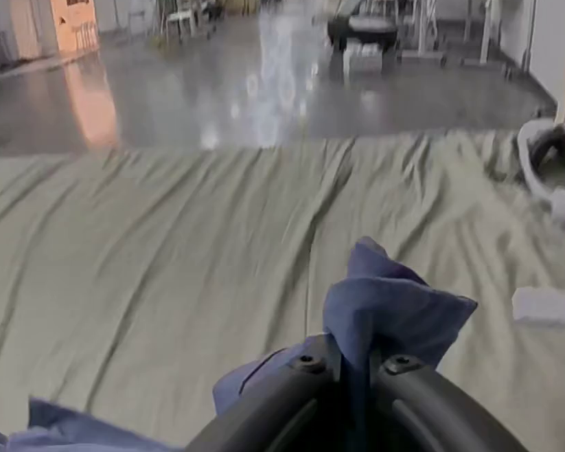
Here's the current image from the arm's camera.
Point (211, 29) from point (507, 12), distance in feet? Around 13.9 feet, point to point.
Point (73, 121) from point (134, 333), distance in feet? Around 10.6 feet, point to point.
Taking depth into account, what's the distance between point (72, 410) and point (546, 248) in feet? About 2.2 feet.
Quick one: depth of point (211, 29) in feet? Roughly 17.8 feet from the viewpoint.
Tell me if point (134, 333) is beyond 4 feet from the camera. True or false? false
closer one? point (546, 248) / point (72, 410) Point (72, 410) sits closer.
